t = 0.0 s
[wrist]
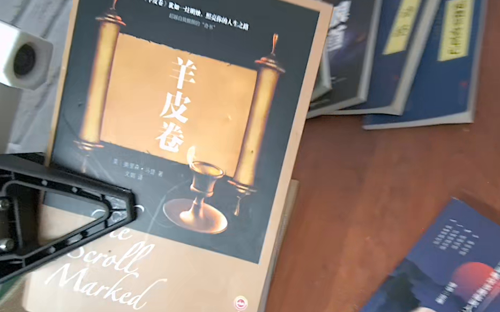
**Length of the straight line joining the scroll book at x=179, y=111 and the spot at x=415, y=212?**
about 27.7cm

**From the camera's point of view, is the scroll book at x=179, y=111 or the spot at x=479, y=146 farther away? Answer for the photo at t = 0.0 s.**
the spot at x=479, y=146

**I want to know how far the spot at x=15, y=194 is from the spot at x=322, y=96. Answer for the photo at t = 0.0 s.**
about 38.1cm

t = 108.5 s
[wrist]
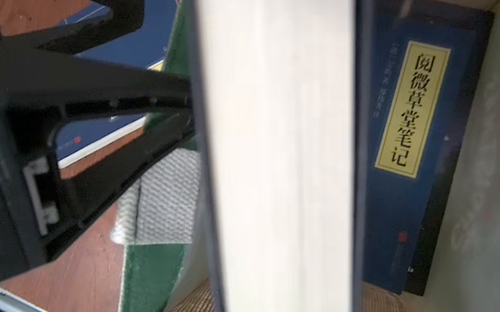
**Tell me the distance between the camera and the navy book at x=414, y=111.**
about 25.1cm

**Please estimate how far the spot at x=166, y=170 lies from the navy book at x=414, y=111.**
about 18.4cm

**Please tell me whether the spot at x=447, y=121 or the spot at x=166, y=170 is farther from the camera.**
the spot at x=447, y=121

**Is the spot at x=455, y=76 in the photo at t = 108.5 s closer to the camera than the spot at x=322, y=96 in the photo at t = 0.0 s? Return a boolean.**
true

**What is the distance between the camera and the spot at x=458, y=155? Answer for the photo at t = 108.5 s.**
about 24.2cm

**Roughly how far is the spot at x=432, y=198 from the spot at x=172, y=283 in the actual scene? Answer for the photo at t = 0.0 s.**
about 28.2cm

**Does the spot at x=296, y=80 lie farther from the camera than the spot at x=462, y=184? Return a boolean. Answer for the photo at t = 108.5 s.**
false

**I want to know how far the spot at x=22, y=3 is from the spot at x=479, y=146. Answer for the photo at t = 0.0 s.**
about 77.5cm

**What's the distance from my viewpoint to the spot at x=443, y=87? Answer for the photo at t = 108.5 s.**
about 24.7cm

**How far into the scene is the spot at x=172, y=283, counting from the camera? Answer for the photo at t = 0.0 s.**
about 23.5cm

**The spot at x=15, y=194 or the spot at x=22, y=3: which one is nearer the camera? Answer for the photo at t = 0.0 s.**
the spot at x=15, y=194

